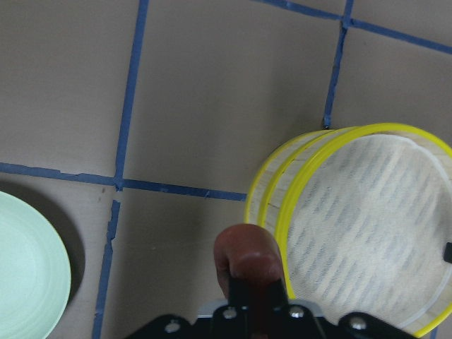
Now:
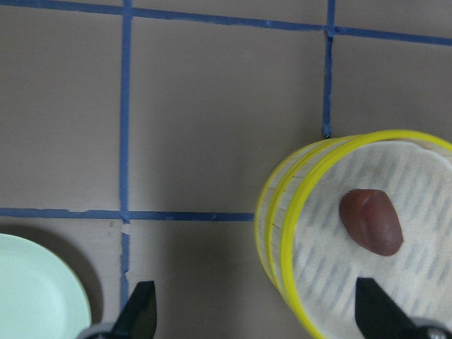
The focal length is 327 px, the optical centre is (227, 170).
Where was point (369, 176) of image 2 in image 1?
[364, 167]
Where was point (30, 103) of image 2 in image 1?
[30, 55]
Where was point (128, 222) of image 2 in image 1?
[121, 189]
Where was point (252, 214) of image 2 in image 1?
[245, 194]
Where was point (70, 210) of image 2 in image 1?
[61, 171]
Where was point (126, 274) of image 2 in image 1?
[111, 241]
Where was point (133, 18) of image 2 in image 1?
out of view
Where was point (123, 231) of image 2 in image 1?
[114, 198]
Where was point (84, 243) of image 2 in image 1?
[73, 206]
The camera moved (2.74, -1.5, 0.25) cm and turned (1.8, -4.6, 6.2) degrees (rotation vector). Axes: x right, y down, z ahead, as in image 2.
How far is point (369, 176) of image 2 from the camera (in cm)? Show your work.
Same point in image 1: (364, 167)
Lens distortion: small
With the camera's turn undone = (364, 167) rotated by (-1.8, 4.6, -6.2) degrees = (395, 161)
Shift in x = 395 - 369 = 26 px
Pixels from centre = 395 - 227 = 168 px
Depth = (focal length * move right - pixels from centre * move ahead) / shift = (327 * 2.74 - 168 * 0.25) / 26 = (895.98 - 42) / 26 = 853.98 / 26 = 32.8 cm
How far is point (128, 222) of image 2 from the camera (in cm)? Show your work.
Same point in image 1: (121, 189)
Lens distortion: small
With the camera's turn undone = (121, 189) rotated by (-1.8, 4.6, -6.2) degrees = (152, 209)
Shift in x = 152 - 128 = 24 px
Pixels from centre = 152 - 227 = -75 px
Depth = (focal length * move right - pixels from centre * move ahead) / shift = (327 * 2.74 - (-75) * 0.25) / 24 = (895.98 - (-18.75)) / 24 = 914.73 / 24 = 38.1 cm
